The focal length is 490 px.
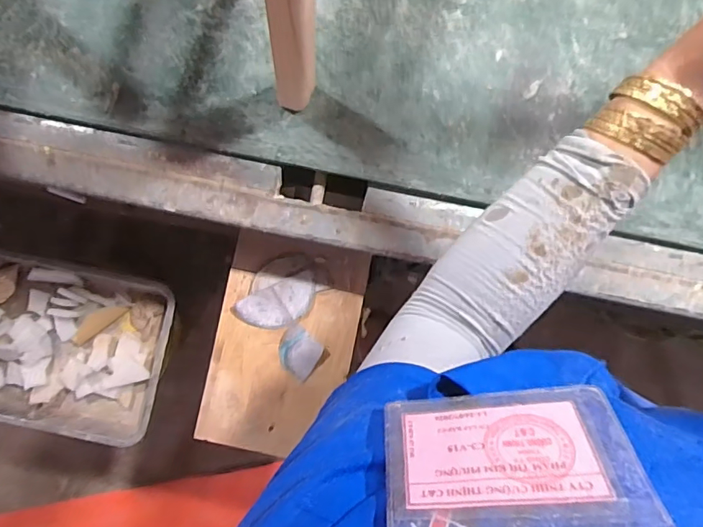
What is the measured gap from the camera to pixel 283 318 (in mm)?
720

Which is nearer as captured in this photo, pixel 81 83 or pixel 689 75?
pixel 689 75

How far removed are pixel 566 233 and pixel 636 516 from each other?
0.588 ft

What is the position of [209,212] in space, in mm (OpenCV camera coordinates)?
(-180, -64, 609)

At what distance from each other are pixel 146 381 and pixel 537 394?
0.830m

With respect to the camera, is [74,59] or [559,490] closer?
[559,490]

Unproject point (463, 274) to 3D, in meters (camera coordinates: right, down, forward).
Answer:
(0.075, 0.007, 0.344)

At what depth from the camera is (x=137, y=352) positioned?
2.972 feet

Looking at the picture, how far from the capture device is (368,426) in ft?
0.861

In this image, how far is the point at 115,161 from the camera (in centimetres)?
60.5

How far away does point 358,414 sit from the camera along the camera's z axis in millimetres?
274

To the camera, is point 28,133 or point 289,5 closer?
point 289,5

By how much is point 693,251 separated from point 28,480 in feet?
5.559

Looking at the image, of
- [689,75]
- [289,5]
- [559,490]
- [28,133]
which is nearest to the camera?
[559,490]

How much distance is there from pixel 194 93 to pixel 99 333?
538mm

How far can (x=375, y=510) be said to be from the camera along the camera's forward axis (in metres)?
0.218

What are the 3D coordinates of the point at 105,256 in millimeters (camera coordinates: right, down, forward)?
(-653, -19, 1260)

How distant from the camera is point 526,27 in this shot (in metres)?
0.656

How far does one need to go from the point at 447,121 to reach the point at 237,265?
1.167 ft

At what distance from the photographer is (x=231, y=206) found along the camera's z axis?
611mm

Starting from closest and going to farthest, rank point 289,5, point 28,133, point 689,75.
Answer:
1. point 689,75
2. point 289,5
3. point 28,133

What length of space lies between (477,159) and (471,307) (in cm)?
34.7

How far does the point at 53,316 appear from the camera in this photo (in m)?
0.903
